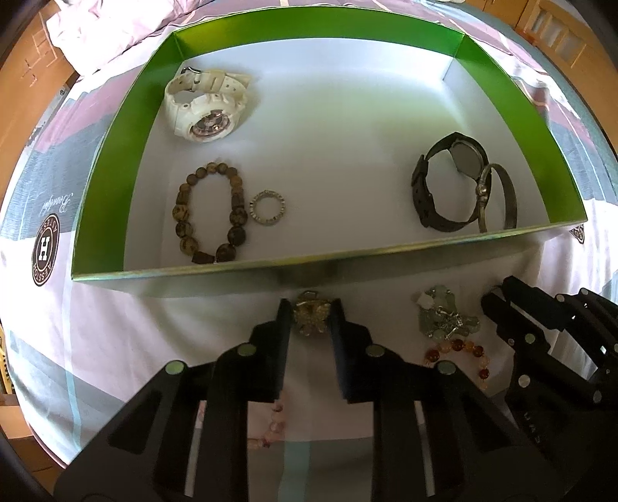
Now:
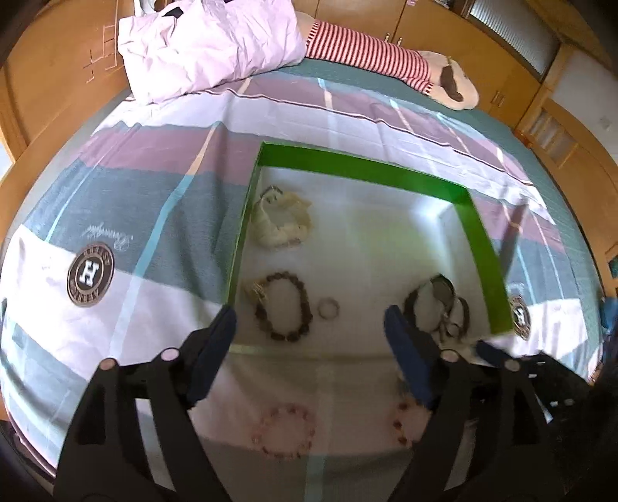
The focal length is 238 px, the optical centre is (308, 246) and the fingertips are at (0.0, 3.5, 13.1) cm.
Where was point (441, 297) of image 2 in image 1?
[467, 169]
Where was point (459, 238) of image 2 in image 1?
[477, 99]
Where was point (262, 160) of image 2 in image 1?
[181, 53]
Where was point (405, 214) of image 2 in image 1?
[391, 76]
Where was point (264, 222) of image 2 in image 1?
[169, 106]
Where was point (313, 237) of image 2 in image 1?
[255, 114]
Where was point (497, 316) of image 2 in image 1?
[558, 195]
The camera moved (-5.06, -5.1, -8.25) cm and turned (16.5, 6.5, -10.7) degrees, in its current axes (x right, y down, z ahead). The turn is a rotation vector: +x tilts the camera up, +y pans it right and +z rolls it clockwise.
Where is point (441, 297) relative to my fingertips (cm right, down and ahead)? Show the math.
In image 1: (467, 169)
Lens distortion: too large to triangulate
Estimated depth ≈ 24.1 cm
Right of the camera ≈ 15.3 cm
Down from the camera ≈ 5.9 cm
From the fingertips = (right, down, depth) − fingertips = (15.3, 5.9, 24.1) − (0.0, 3.5, 13.1) = (15.3, 2.4, 11.0) cm
Between the fingers? no
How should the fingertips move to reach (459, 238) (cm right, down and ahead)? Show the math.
In image 1: (477, 99)
Lens distortion: too large to triangulate
Estimated depth ≈ 27.9 cm
Right of the camera ≈ 20.7 cm
Down from the camera ≈ -1.0 cm
From the fingertips = (right, down, depth) − fingertips = (20.7, -1.0, 27.9) − (0.0, 3.5, 13.1) = (20.7, -4.5, 14.8) cm
Between the fingers? no
